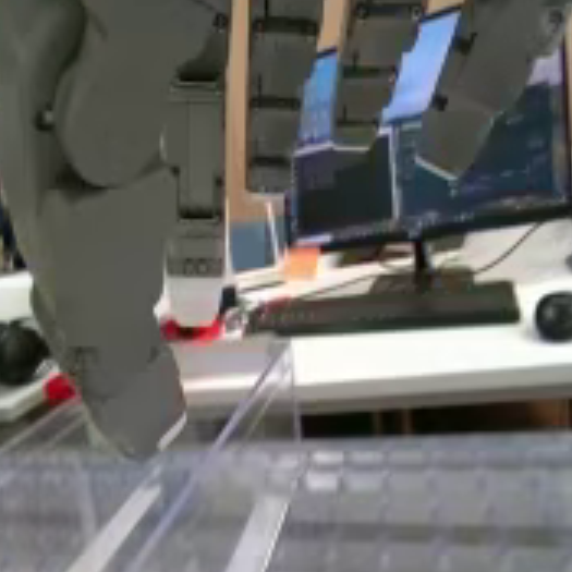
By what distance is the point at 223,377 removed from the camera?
279mm

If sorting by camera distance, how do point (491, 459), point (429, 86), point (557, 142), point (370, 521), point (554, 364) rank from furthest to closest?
point (429, 86) → point (557, 142) → point (554, 364) → point (491, 459) → point (370, 521)

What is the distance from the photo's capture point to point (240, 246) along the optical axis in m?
2.452

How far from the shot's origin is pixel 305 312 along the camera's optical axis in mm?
841

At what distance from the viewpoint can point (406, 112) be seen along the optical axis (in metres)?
0.896

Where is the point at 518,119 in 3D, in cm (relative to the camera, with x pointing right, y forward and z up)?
(41.7, 81.8, 22.6)

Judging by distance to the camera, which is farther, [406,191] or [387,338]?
[406,191]

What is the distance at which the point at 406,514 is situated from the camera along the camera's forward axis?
0.218m

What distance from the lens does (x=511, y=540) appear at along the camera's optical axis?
0.630ft

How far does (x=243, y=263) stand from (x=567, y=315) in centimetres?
197.9

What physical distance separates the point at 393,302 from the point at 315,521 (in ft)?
1.963

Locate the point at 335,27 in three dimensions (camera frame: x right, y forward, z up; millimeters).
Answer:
(262, 2428, 1049)

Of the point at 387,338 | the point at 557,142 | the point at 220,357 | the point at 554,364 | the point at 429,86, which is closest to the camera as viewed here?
the point at 220,357

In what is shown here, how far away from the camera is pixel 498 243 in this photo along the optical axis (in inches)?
43.29

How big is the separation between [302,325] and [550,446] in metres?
0.546

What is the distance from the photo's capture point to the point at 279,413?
23.7cm

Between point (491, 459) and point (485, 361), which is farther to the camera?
point (485, 361)

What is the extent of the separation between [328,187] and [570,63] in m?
1.811

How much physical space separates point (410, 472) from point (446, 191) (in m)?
0.699

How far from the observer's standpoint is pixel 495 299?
0.707 meters

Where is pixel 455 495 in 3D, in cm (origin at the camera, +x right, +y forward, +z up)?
(8.5, 22.5, -7.9)

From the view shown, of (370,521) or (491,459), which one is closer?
(370,521)

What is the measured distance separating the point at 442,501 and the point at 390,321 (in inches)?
19.98
